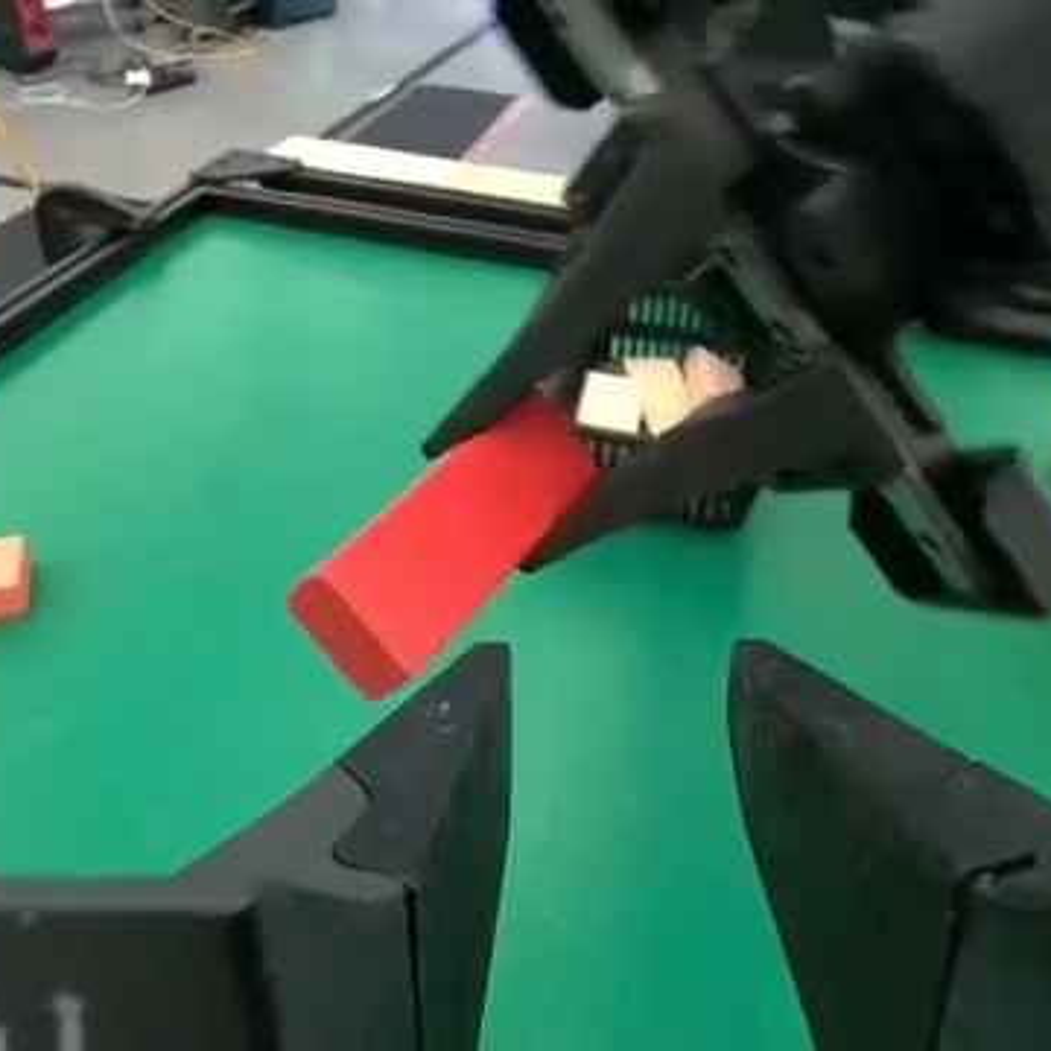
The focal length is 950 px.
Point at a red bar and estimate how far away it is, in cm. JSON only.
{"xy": [433, 559], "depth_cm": 16.7}
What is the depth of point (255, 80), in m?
3.683
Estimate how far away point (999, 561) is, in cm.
19.5
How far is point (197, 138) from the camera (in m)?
3.199
